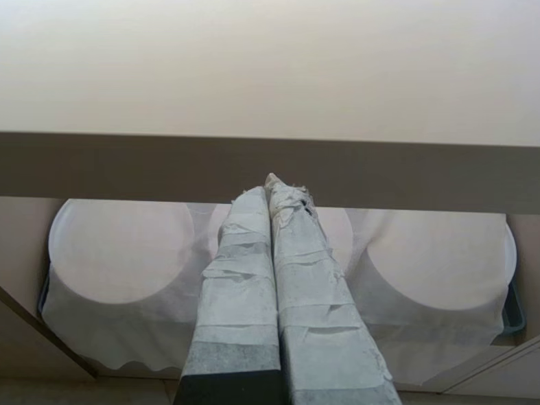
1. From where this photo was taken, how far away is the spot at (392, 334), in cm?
Estimated at 70.6 cm.
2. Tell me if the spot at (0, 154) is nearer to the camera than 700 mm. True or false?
true
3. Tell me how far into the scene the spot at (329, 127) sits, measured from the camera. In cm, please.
Somewhere near 31.4 cm.
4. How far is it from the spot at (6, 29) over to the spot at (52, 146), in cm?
About 13.6 cm.
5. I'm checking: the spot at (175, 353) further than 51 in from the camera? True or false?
false
